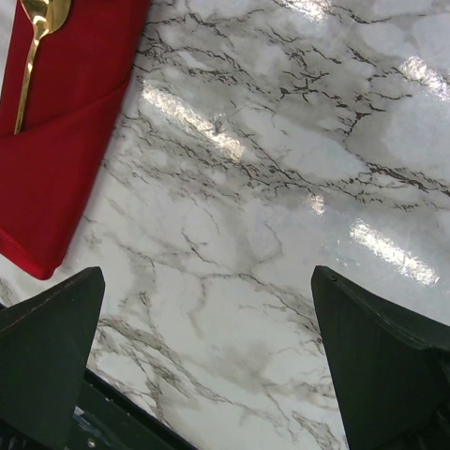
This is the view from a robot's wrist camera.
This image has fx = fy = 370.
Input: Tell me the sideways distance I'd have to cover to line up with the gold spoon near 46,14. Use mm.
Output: left 93 mm
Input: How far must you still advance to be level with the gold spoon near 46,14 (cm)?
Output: about 14.6 cm
